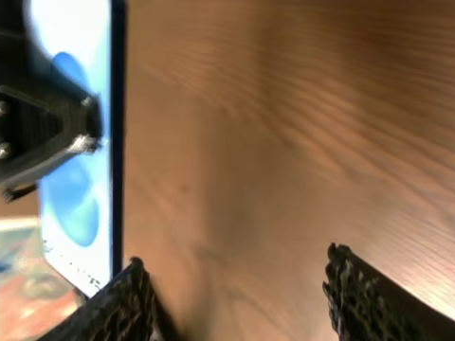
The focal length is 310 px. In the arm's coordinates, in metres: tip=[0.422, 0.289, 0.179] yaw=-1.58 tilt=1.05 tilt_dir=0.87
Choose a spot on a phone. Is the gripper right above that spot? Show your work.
Phone: pixel (76, 27)
Going straight down, the gripper lands at: (451, 249)
Gap right in the picture ≈ -0.054 m
Gap up in the picture ≈ 0.099 m
Picture right, in the arm's axes = (cos(yaw), sin(yaw)) = (cos(-1.58), sin(-1.58)) = (-0.009, -1.000)
Picture up, in the arm's axes = (-sin(yaw), cos(yaw)) = (1.000, -0.009)
Move = gap right × picture right + gap up × picture up = -0.054 × (-0.009, -1.000) + 0.099 × (1.000, -0.009) = (0.099, 0.053) m
Goal = tip + move = (0.422, 0.289) + (0.099, 0.053) = (0.521, 0.342) m
Distance to move = √(0.099² + 0.053²) = 0.112 m
Lined up (within 0.02 m)? 0.112 ≥ 0.02, so no
